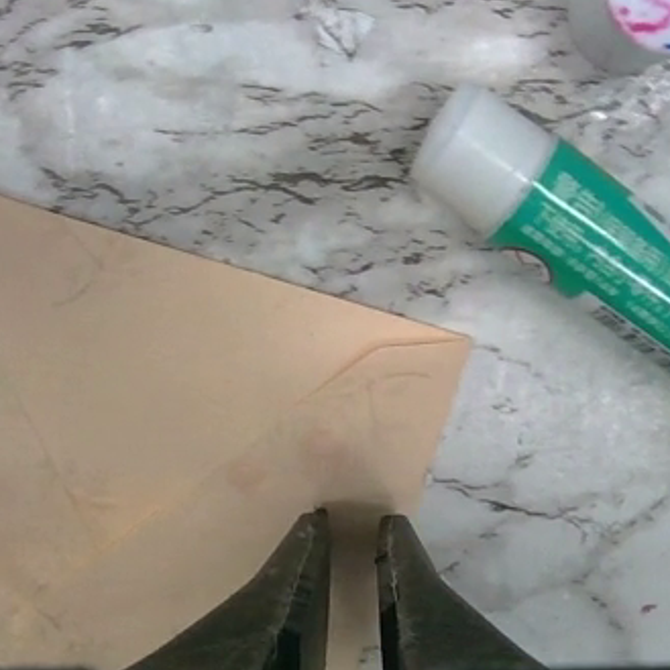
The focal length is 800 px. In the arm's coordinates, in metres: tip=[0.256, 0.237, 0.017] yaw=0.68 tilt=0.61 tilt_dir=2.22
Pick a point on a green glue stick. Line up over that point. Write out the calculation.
Green glue stick: at (538, 200)
Going straight down, the gripper lands at: (362, 527)
Gap right in the picture ≈ 0.029 m
Gap up in the picture ≈ 0.059 m
Picture right, in the arm's axes = (cos(yaw), sin(yaw)) = (cos(0.68), sin(0.68)) = (0.778, 0.629)
Picture up, in the arm's axes = (-sin(yaw), cos(yaw)) = (-0.629, 0.778)
Move = gap right × picture right + gap up × picture up = 0.029 × (0.778, 0.629) + 0.059 × (-0.629, 0.778) = (-0.015, 0.064) m
Goal = tip + move = (0.256, 0.237) + (-0.015, 0.064) = (0.241, 0.301) m
Distance to move = √((-0.015)² + 0.064²) = 0.066 m
Lined up before the move (within 0.02 m)? 0.066 ≥ 0.02, so no
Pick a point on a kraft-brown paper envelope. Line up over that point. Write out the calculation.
Kraft-brown paper envelope: at (72, 420)
Going straight down, the gripper lands at: (362, 527)
Gap right in the picture ≈ -0.052 m
Gap up in the picture ≈ 0.023 m
Picture right, in the arm's axes = (cos(yaw), sin(yaw)) = (cos(0.68), sin(0.68)) = (0.778, 0.629)
Picture up, in the arm's axes = (-sin(yaw), cos(yaw)) = (-0.629, 0.778)
Move = gap right × picture right + gap up × picture up = -0.052 × (0.778, 0.629) + 0.023 × (-0.629, 0.778) = (-0.055, -0.015) m
Goal = tip + move = (0.256, 0.237) + (-0.055, -0.015) = (0.201, 0.222) m
Distance to move = √((-0.055)² + (-0.015)²) = 0.057 m
Lined up before the move (within 0.02 m)? 0.057 ≥ 0.02, so no
